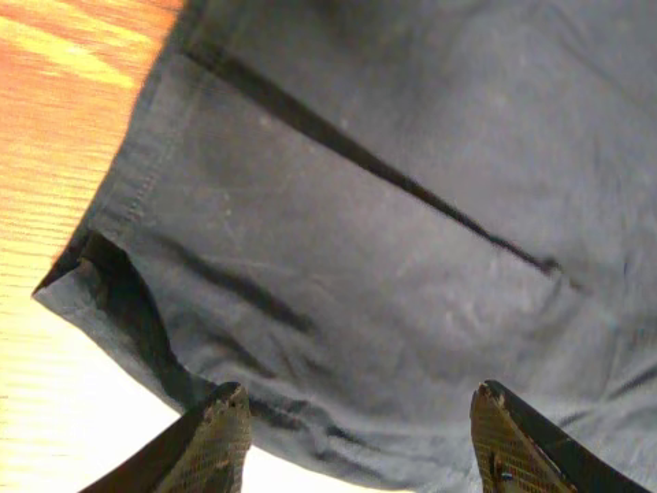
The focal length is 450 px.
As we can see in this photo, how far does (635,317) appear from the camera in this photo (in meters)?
0.249

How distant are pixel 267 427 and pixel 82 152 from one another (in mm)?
146

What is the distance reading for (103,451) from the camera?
21.1 cm

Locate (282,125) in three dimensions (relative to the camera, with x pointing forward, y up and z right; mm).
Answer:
(191, 51, -19)

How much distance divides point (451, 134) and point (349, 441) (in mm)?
161

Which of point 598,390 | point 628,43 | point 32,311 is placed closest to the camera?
point 32,311

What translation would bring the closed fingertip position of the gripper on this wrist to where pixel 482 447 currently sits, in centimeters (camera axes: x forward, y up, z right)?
(-0.3, -0.9, 2.7)

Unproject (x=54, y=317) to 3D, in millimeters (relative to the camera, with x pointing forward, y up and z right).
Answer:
(195, -30, -115)

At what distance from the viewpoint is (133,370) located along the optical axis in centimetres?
20.2

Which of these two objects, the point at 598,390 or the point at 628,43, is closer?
the point at 628,43

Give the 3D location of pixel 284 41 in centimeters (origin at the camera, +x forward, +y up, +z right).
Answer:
(18.4, 8.4, -1.8)

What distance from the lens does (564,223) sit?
22.8cm

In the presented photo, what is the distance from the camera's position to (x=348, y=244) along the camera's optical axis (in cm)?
20.8

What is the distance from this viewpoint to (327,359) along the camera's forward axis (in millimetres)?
217

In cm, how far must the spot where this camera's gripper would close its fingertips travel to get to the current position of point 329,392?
12.9

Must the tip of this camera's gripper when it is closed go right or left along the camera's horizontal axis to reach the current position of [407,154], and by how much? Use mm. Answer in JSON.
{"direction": "right", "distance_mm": 30}

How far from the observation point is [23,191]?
183 millimetres

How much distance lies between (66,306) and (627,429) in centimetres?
31.8

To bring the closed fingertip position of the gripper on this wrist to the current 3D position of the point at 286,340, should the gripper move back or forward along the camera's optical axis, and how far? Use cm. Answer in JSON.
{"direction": "forward", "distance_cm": 11.7}

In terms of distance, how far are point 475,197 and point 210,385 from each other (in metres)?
0.154

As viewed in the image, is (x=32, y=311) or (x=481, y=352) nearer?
(x=32, y=311)

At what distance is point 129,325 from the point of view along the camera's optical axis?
197 mm

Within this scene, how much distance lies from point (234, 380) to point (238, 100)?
0.407 feet

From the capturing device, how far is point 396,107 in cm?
19.8

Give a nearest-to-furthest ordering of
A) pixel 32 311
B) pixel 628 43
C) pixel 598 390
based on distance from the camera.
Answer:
pixel 32 311
pixel 628 43
pixel 598 390

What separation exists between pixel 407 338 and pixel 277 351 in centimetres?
6.5
